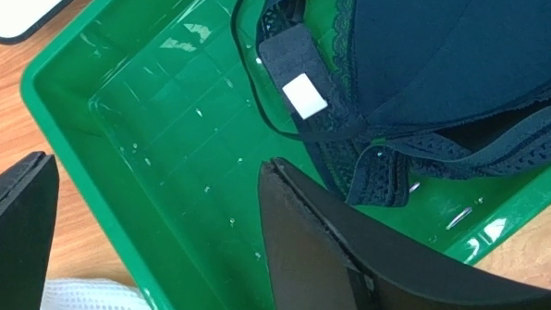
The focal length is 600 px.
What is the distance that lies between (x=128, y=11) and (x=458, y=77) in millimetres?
197

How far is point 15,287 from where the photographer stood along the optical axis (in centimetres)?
10.7

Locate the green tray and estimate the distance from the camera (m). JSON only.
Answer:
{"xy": [184, 123], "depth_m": 0.389}

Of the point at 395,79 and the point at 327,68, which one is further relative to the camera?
the point at 327,68

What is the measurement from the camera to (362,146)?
0.348 meters

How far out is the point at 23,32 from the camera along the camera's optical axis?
0.401 m

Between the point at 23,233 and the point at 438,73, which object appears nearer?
the point at 23,233

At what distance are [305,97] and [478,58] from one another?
0.098 meters

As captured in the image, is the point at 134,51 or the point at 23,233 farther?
the point at 134,51

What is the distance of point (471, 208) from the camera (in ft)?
1.112

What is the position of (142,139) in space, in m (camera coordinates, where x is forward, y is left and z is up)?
(0.395, 0.089, 0.010)

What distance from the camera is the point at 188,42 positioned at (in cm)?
39.8

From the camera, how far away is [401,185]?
32.5cm

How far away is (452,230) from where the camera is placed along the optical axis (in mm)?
338

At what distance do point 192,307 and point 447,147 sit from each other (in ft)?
0.498

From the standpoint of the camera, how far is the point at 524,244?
0.333 meters

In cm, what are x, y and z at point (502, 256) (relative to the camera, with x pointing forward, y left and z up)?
(33.5, -11.1, -5.0)
